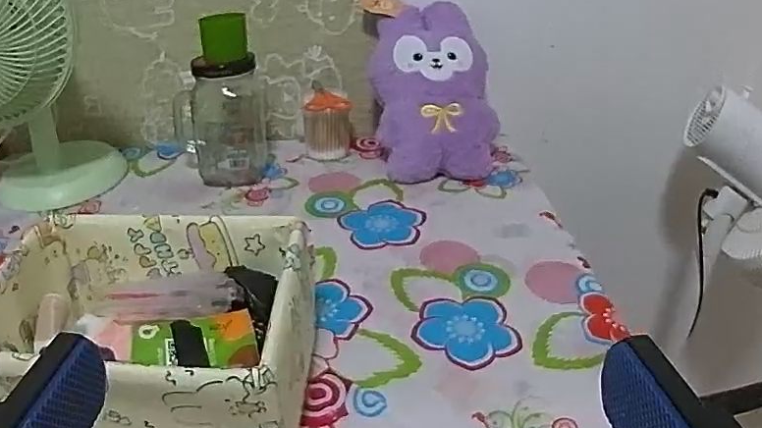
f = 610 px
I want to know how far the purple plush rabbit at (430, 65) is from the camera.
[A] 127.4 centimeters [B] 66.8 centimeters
[B] 66.8 centimeters
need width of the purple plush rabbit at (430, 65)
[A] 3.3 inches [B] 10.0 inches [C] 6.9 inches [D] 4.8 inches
[D] 4.8 inches
